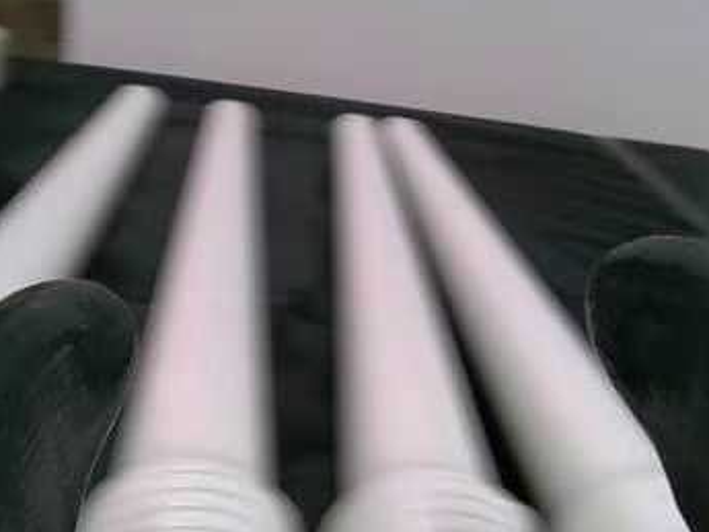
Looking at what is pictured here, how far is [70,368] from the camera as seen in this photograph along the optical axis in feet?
0.257

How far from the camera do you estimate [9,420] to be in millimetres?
67

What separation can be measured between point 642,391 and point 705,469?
1.3cm

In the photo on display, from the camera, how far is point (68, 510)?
0.251ft

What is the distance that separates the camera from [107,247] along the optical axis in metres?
0.359

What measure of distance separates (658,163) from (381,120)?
0.215m

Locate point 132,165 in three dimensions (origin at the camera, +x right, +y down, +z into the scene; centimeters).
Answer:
(-12.3, -5.6, 44.9)

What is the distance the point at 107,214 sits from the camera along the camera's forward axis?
0.380 metres

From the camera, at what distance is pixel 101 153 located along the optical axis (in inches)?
16.48

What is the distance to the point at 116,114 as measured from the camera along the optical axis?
1.611ft

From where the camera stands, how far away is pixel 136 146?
18.27 inches

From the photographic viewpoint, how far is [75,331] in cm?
8.1

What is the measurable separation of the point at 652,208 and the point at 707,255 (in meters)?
0.497

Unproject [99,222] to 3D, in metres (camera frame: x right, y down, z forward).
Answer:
(-0.115, -0.019, 0.365)

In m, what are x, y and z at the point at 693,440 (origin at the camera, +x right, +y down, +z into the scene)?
(0.032, 0.016, 0.081)
